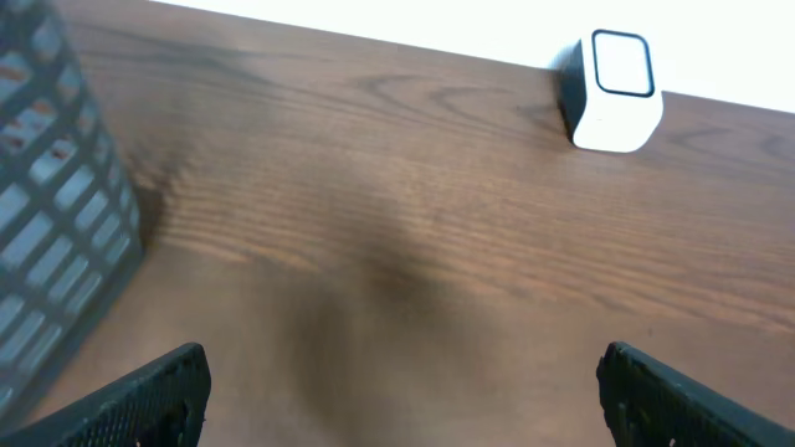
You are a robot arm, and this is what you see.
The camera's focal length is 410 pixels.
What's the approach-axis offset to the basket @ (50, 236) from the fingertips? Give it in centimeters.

11.4cm

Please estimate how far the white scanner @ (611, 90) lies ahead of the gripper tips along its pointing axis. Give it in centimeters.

36.6cm

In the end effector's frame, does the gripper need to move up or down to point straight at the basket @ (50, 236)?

Down

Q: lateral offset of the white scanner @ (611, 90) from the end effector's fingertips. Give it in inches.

Right 8.6in

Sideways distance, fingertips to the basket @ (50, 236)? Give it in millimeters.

Left 184mm

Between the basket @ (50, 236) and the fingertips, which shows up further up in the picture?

The basket @ (50, 236)

